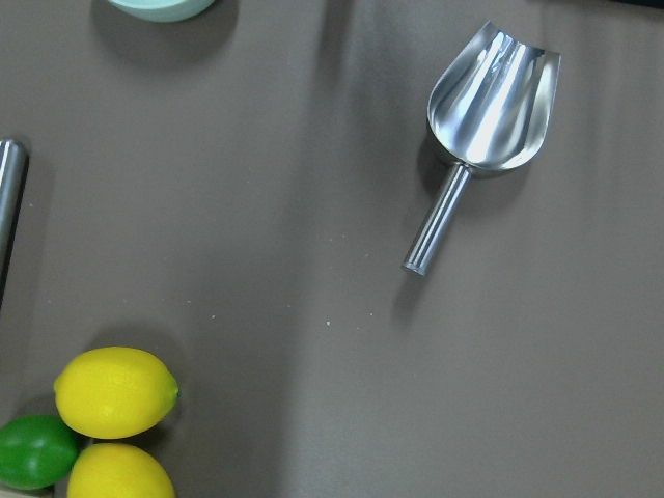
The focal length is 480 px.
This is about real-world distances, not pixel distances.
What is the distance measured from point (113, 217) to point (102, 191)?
26 mm

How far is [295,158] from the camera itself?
0.424 metres

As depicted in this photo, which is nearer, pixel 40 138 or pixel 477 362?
pixel 477 362

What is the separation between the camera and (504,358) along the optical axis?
1.320ft

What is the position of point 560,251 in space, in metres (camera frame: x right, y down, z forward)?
(0.195, 0.004, 0.411)

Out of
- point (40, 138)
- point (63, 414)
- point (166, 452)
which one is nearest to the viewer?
point (63, 414)

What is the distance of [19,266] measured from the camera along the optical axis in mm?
416

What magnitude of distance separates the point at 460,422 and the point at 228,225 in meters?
0.257

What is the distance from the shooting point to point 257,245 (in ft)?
1.363

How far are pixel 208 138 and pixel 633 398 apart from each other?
42.5 cm

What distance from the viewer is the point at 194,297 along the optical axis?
41.1 cm

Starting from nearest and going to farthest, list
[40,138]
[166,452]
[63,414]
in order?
[63,414]
[166,452]
[40,138]

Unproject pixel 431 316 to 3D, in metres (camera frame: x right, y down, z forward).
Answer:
(0.083, 0.059, 0.407)

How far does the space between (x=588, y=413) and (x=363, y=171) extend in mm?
277

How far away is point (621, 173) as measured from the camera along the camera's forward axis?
41.8 cm

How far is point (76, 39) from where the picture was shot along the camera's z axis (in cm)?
43.9

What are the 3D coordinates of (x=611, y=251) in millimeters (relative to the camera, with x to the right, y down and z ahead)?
(239, 4, 411)

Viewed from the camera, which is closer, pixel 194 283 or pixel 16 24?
pixel 194 283

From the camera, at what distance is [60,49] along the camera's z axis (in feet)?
1.437

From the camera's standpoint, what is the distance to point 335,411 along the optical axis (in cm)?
39.9

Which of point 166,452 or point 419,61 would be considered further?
point 419,61

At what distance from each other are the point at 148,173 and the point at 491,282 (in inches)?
12.32

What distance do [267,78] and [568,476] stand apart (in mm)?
425
